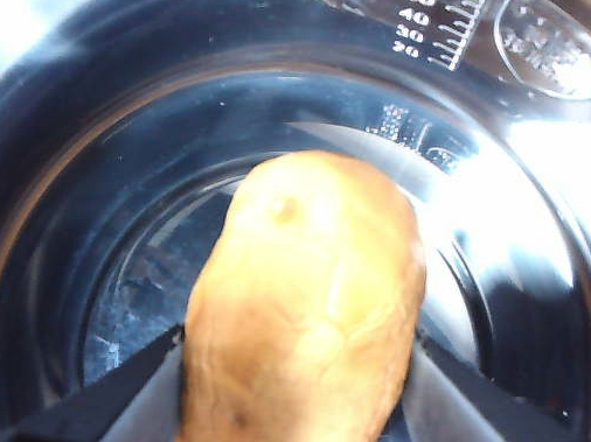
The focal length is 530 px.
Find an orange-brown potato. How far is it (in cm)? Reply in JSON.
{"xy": [303, 307], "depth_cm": 9.9}
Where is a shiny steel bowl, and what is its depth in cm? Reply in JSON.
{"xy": [46, 133], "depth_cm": 13.4}
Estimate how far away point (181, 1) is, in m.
0.121
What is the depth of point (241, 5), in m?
0.125
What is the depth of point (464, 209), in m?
0.158
